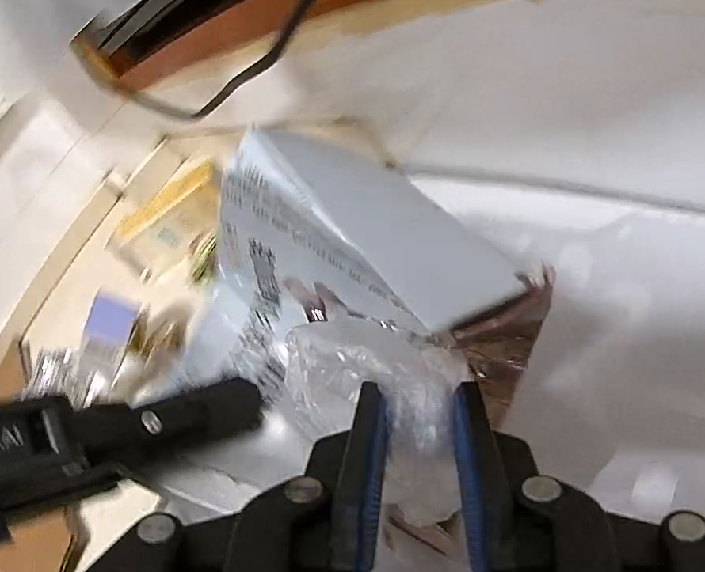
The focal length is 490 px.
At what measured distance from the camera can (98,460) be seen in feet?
0.506

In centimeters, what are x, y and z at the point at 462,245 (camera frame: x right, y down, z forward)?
(3.0, -1.1, 13.1)

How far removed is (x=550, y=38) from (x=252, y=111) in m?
0.281

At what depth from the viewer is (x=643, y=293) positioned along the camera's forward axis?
6.76 inches

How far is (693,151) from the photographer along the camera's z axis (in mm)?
154

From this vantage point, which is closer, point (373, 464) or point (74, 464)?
point (373, 464)

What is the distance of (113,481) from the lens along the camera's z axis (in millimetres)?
156

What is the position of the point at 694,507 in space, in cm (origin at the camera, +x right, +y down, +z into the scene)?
(10.9, 7.5, 11.7)

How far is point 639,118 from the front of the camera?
0.161 m

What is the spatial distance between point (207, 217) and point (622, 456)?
0.354 metres

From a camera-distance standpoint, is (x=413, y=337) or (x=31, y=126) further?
(x=31, y=126)

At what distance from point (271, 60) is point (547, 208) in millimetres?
164

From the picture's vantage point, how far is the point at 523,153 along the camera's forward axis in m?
0.229

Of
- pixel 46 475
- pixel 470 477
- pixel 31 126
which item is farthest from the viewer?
pixel 31 126

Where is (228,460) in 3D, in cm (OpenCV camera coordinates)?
(-4.9, 6.7, 17.6)

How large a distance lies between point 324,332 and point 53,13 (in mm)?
327

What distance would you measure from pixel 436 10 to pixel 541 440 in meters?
0.182

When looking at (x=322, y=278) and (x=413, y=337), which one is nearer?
(x=413, y=337)

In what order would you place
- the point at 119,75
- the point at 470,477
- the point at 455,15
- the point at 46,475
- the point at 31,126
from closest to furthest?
the point at 470,477, the point at 46,475, the point at 455,15, the point at 119,75, the point at 31,126

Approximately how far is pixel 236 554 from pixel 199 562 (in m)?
0.011

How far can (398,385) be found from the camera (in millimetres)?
111

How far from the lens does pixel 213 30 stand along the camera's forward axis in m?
0.298

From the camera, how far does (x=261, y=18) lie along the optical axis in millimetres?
256
